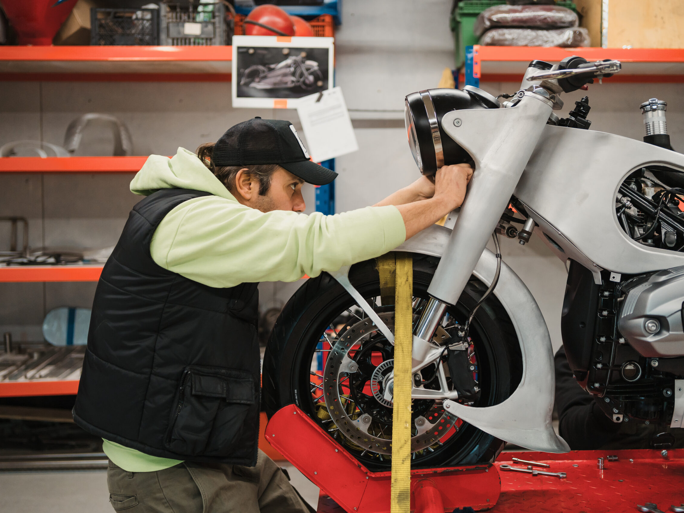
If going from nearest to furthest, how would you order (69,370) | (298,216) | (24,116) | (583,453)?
(298,216), (583,453), (69,370), (24,116)

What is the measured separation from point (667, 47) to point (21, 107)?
347 centimetres

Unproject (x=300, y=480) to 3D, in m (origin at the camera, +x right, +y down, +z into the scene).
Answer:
(-0.20, 1.07, 2.35)

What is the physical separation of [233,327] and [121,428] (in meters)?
0.31

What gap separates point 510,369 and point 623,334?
0.80 ft

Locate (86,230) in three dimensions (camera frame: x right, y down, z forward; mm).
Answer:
(-1515, -153, 2921)

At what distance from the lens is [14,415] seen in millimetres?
2643

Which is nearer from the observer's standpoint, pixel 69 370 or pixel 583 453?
pixel 583 453

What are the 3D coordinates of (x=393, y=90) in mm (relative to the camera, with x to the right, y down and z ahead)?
(307, -987, 2936)

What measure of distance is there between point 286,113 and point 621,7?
1787 mm

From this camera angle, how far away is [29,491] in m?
2.21

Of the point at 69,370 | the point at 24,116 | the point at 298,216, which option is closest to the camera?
the point at 298,216

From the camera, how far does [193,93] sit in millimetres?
2897

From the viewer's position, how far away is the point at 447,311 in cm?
112

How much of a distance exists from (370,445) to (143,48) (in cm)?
207

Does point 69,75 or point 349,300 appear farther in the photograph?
point 69,75

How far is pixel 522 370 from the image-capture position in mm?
1131

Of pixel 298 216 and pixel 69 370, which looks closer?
pixel 298 216

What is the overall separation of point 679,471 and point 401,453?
0.82m

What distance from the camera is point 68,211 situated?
291 cm

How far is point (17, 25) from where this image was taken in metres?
2.36

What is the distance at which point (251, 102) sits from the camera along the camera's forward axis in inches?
93.0

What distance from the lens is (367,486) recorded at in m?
1.10
